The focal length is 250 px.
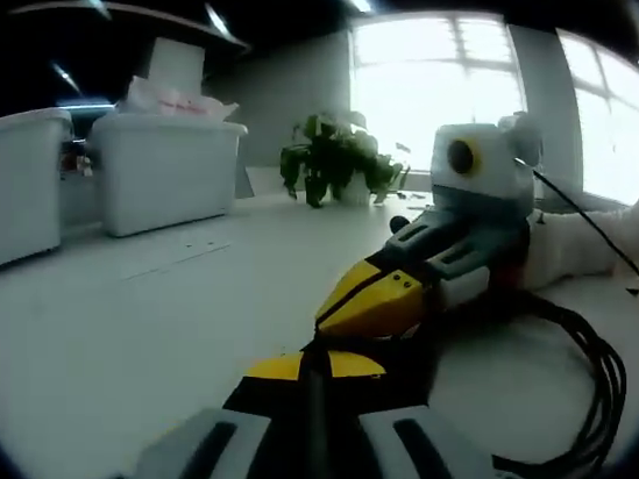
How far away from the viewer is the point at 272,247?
0.344 meters

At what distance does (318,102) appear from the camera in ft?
7.748

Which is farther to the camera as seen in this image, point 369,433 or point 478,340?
point 478,340

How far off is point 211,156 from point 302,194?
383 mm

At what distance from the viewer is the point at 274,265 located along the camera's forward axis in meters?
0.270

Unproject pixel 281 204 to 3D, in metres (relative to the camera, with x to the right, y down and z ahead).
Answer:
(-0.136, -0.125, 0.857)

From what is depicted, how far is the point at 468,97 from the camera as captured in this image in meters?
1.641

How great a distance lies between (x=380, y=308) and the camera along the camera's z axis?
0.120m

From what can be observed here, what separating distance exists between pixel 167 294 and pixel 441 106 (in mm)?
2399

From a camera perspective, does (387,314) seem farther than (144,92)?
No

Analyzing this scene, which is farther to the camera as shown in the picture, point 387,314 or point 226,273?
point 226,273

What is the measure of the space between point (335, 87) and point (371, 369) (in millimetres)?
2705

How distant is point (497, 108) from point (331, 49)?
184.9cm

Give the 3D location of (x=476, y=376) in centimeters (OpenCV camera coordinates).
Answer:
(8.5, 7.4, 9.7)

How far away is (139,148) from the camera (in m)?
0.360

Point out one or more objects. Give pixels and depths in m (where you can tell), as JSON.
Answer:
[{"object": "black data cable", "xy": [600, 397]}, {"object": "white desktop", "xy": [146, 321], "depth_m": 0.145}, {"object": "potted plant", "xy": [338, 158], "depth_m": 0.707}]

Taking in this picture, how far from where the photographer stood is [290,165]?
2.458 feet

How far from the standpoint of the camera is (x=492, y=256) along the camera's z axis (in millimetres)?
120
